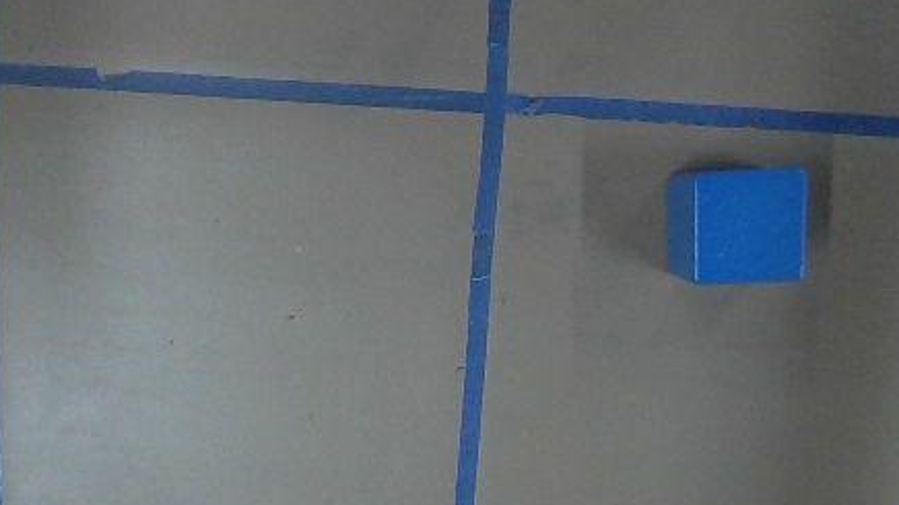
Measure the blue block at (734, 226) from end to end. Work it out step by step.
Physical span ~ 6.0 cm
Endpoints: (669, 226), (805, 226)
Span in pixels = 805 - 669 = 136 px
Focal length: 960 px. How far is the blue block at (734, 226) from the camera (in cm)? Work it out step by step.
Distance from the camera = focal length * physical span / span in pixels = 960 * 6.0 / 136 = 42.4 cm
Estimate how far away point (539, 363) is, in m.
0.48
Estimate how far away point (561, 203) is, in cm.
46.3
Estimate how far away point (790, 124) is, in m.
0.46
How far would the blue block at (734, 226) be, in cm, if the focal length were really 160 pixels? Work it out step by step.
Distance from the camera = focal length * physical span / span in pixels = 160 * 6.0 / 136 = 7.1 cm
